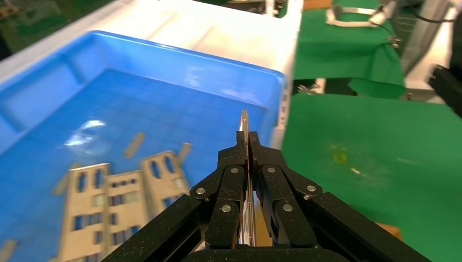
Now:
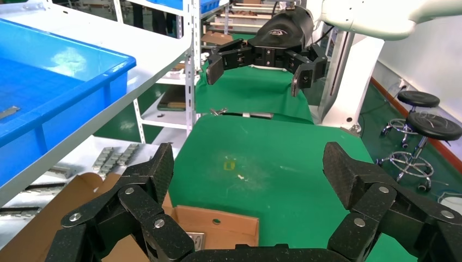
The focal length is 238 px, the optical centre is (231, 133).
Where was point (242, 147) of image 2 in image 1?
[349, 134]
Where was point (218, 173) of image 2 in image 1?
[330, 166]
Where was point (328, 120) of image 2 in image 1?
[412, 77]
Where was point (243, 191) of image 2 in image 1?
[364, 189]
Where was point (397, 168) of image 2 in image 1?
out of view
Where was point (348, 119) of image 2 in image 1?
hidden
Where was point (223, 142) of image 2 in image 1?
[326, 129]
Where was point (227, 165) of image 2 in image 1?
[338, 157]
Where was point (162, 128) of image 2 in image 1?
hidden
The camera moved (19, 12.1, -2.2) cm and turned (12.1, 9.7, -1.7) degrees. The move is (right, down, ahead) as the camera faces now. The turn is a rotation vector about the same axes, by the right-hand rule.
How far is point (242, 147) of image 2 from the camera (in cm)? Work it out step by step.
Match in image 1: (349, 134)
Lens distortion: small
With the camera's turn undone = (349, 134) rotated by (-12.1, -9.7, 1.7) degrees = (304, 186)
Disparity in x = 304 − 242 = 62 px
Pixels from centre = 304 − 231 = 73 px
Depth = (focal length × move right − pixels from centre × move ahead) / disparity = (238 × 19 − 73 × (-2.2)) / 62 = (4522 − (-160.6)) / 62 = 4682.6 / 62 = 75.5 cm
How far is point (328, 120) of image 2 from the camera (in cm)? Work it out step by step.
Match in image 1: (412, 77)
Lens distortion: small
With the camera's turn undone = (412, 77) rotated by (-12.1, -9.7, 1.7) degrees = (353, 135)
Disparity in x = 353 − 328 = 25 px
Pixels from centre = 353 − 231 = 122 px
Depth = (focal length × move right − pixels from centre × move ahead) / disparity = (238 × 19 − 122 × (-2.2)) / 25 = (4522 − (-268.4)) / 25 = 4790.4 / 25 = 191.6 cm
